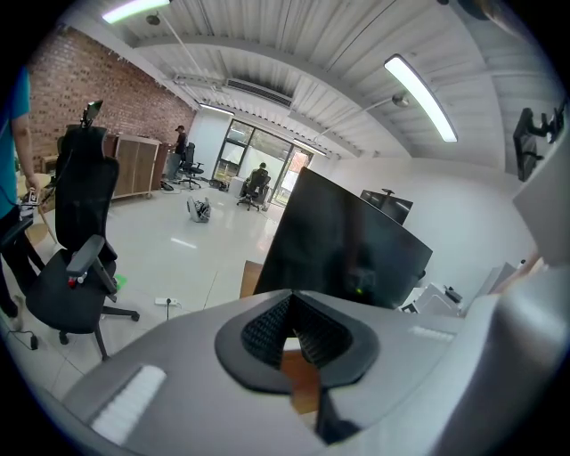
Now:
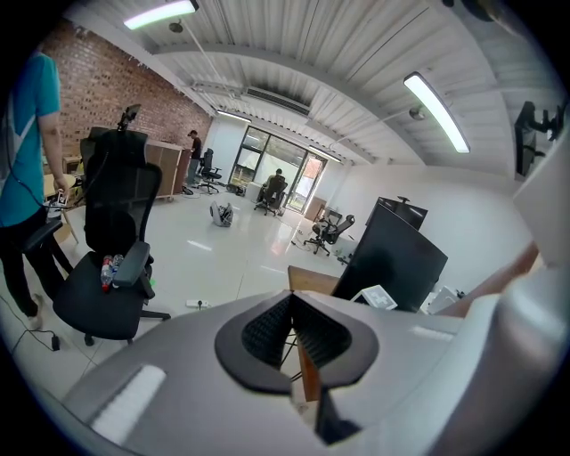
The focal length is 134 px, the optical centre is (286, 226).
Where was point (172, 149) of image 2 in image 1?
[149, 143]
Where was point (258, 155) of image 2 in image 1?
[242, 149]
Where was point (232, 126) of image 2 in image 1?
[216, 120]
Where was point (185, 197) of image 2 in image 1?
[165, 193]
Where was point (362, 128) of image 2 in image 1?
[346, 120]
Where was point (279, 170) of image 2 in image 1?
[262, 164]
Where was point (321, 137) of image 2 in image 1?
[307, 130]
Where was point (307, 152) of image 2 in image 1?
[293, 146]
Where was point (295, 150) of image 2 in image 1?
[281, 144]
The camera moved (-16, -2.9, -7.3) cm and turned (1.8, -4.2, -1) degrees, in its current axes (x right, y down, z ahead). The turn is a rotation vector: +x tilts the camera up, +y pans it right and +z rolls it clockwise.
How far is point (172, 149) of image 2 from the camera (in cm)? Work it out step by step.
In image 1: (149, 143)
Lens distortion: too large to triangulate
Estimated depth ≈ 155.6 cm
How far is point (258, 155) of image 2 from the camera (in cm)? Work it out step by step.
In image 1: (242, 149)
Lens distortion: too large to triangulate
Estimated depth ≈ 471.0 cm
